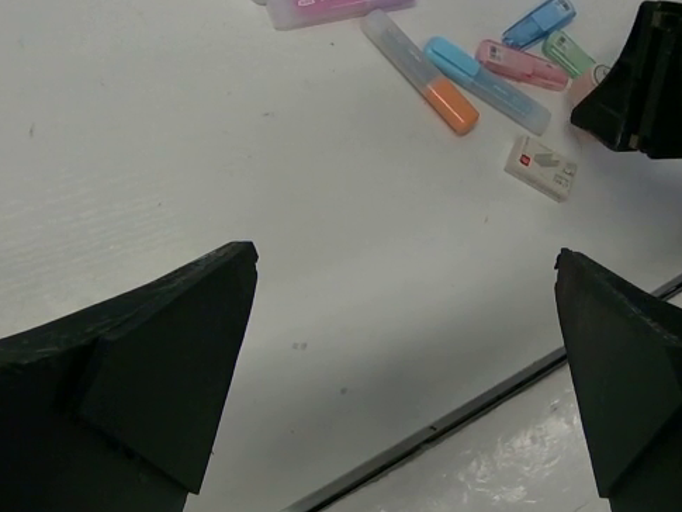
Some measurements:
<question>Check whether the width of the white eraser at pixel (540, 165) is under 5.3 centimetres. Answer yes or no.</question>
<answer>Yes.</answer>
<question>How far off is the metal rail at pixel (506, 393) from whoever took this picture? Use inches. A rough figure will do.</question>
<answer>15 inches.</answer>
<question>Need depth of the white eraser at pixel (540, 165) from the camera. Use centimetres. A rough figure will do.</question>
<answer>43 centimetres.</answer>
